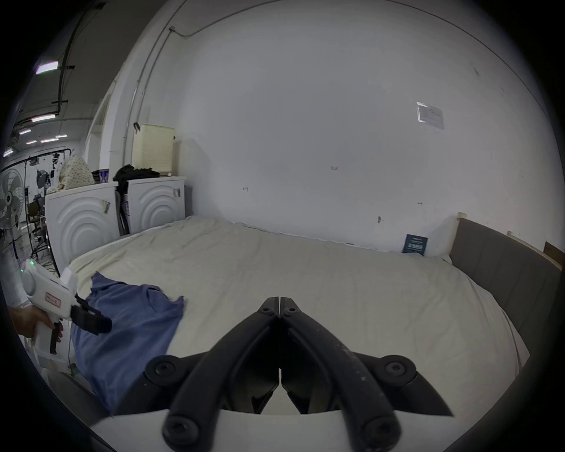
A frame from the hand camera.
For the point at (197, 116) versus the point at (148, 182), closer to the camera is the point at (148, 182).
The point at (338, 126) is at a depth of 92 cm.
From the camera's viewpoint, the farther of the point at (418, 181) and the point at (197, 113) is the point at (197, 113).
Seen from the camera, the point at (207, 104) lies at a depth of 118 cm.
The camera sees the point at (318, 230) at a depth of 111 cm.
